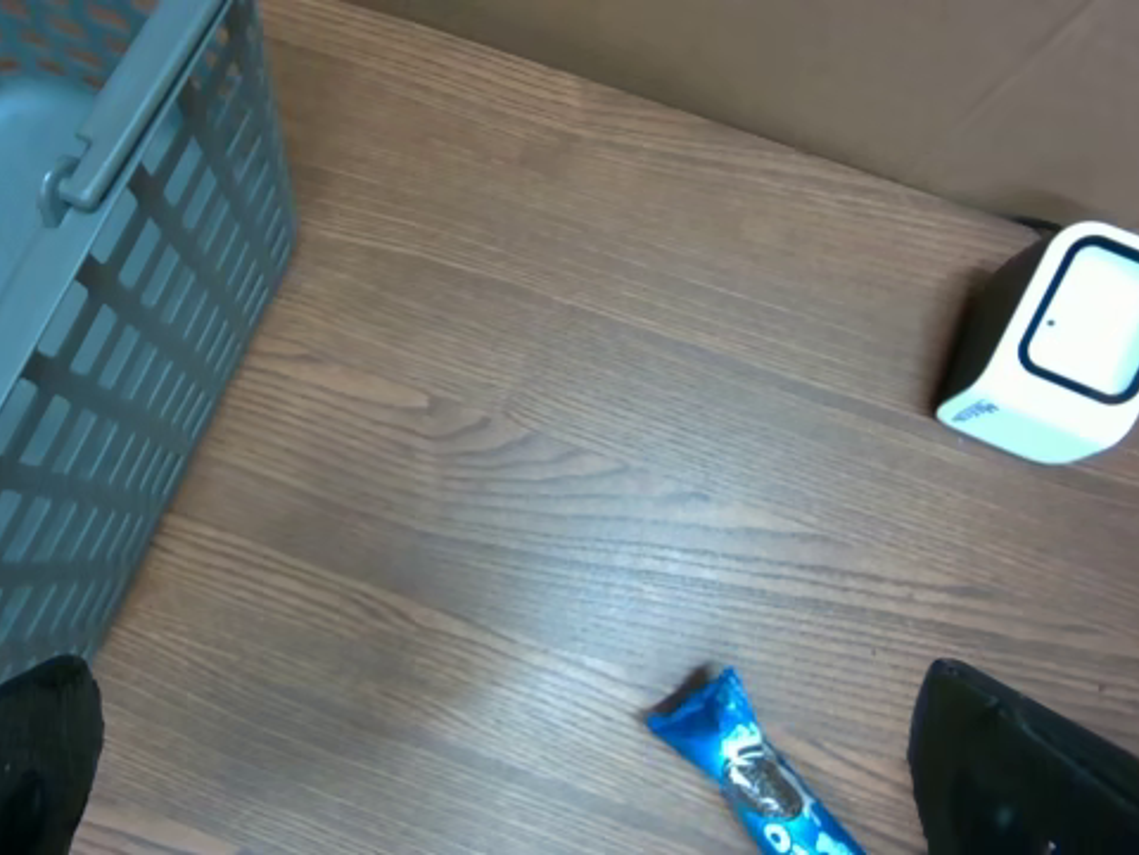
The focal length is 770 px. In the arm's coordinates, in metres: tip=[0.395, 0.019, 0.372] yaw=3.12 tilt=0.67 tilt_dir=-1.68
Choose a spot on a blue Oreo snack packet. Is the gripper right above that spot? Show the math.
Blue Oreo snack packet: pixel (710, 727)
Going straight down, the gripper lands at: (450, 621)
Gap right in the picture ≈ 0.146 m
Gap up in the picture ≈ -0.057 m
Picture right, in the arm's axes = (cos(yaw), sin(yaw)) = (cos(3.12), sin(3.12)) = (-1.000, 0.022)
Picture up, in the arm's axes = (-sin(yaw), cos(yaw)) = (-0.022, -1.000)
Move = gap right * picture right + gap up * picture up = 0.146 * (-1.000, 0.022) + (-0.057) * (-0.022, -1.000) = (-0.145, 0.060) m
Target = tip + move = (0.395, 0.019) + (-0.145, 0.060) = (0.250, 0.079) m
Distance to move = sqrt((-0.145)^2 + 0.060^2) = 0.157 m
Lined up (within 0.02 m)? 0.157 >= 0.02, so no
